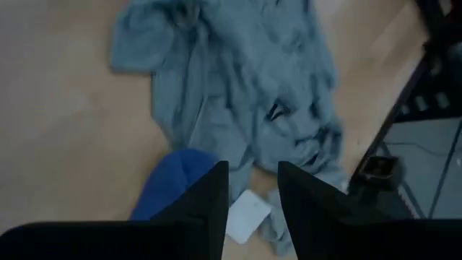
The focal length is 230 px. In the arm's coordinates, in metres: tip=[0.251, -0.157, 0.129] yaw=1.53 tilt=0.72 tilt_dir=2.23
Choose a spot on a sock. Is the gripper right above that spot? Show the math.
Sock: at (177, 183)
Going straight down, the gripper lands at: (173, 164)
Offset right in the image ≈ 0.006 m
Offset up in the image ≈ -0.017 m
Image right, in the arm's axes = (cos(yaw), sin(yaw)) = (cos(1.53), sin(1.53)) = (0.041, 0.999)
Image up, in the arm's axes = (-sin(yaw), cos(yaw)) = (-0.999, 0.041)
Move = offset right × image right + offset up × image up = 0.006 × (0.041, 0.999) + (-0.017) × (-0.999, 0.041) = (0.017, 0.005) m
Goal = tip + move = (0.251, -0.157) + (0.017, 0.005) = (0.268, -0.152) m
Distance to move = √(0.017² + 0.005²) = 0.018 m
Lined up (within 0.02 m)? 0.018 < 0.02, so yes
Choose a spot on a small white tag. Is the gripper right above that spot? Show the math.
Small white tag: at (245, 216)
Going straight down, the gripper lands at: (173, 164)
Offset right in the image ≈ 0.084 m
Offset up in the image ≈ -0.058 m
Image right, in the arm's axes = (cos(yaw), sin(yaw)) = (cos(1.53), sin(1.53)) = (0.041, 0.999)
Image up, in the arm's axes = (-sin(yaw), cos(yaw)) = (-0.999, 0.041)
Move = offset right × image right + offset up × image up = 0.084 × (0.041, 0.999) + (-0.058) × (-0.999, 0.041) = (0.061, 0.082) m
Goal = tip + move = (0.251, -0.157) + (0.061, 0.082) = (0.312, -0.075) m
Distance to move = √(0.061² + 0.082²) = 0.102 m
Lined up (within 0.02 m)? 0.102 ≥ 0.02, so no
